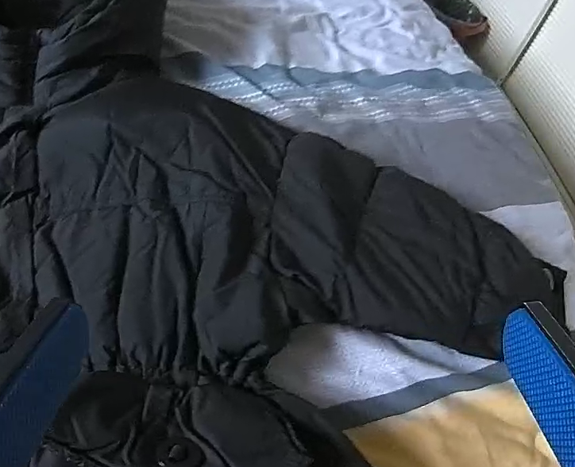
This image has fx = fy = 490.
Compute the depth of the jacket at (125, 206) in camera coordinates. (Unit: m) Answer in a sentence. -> From where the picture was taken, the jacket at (125, 206) is about 0.425 m away.
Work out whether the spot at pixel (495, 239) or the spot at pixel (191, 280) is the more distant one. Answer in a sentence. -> From the camera's viewpoint, the farther of the spot at pixel (495, 239) and the spot at pixel (191, 280) is the spot at pixel (495, 239).
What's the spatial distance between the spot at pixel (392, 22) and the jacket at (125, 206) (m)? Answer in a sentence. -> The actual distance between the spot at pixel (392, 22) and the jacket at (125, 206) is close to 0.580 m.
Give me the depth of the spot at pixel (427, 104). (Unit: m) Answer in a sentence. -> Seen from the camera, the spot at pixel (427, 104) lies at a depth of 0.664 m.
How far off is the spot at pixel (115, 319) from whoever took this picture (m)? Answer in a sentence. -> The camera sees the spot at pixel (115, 319) at a depth of 0.362 m.
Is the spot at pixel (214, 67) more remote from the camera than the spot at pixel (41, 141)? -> yes
